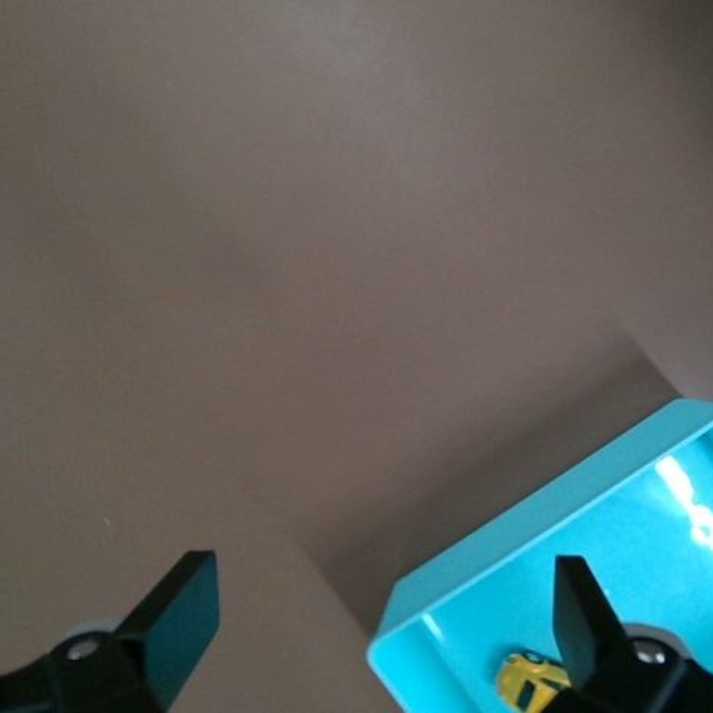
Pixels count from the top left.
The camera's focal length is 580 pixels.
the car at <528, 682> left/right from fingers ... 9.6 centimeters right
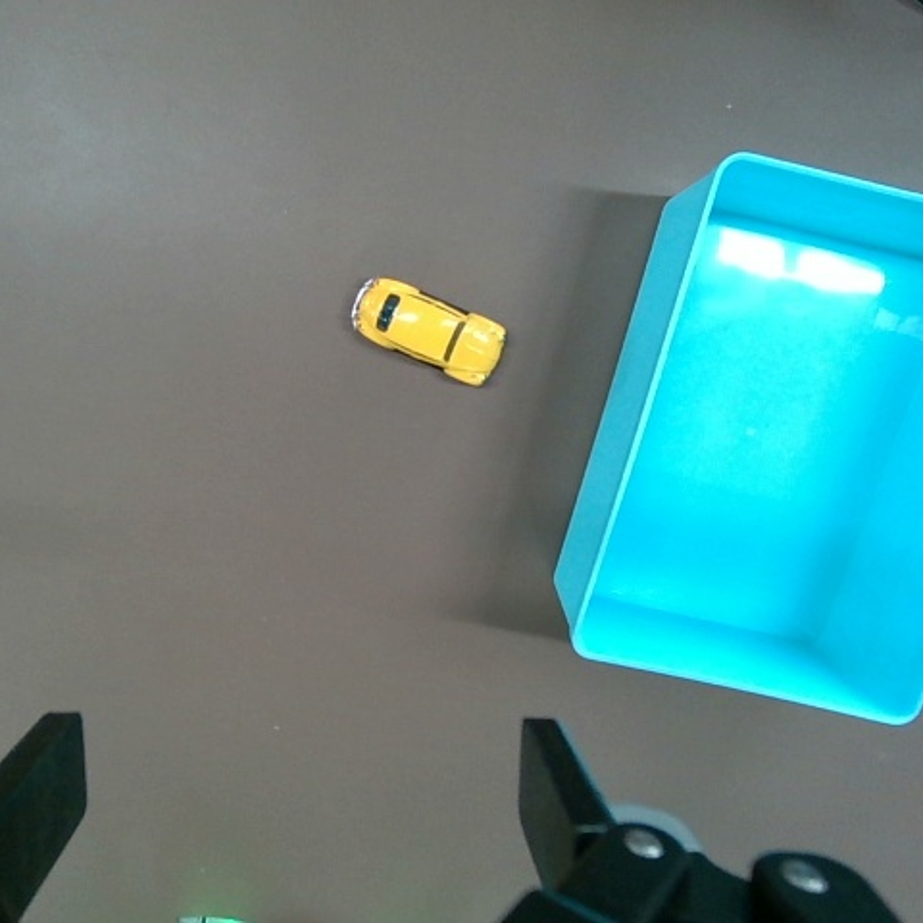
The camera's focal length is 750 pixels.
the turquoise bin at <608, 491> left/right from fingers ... 16.1 centimeters right
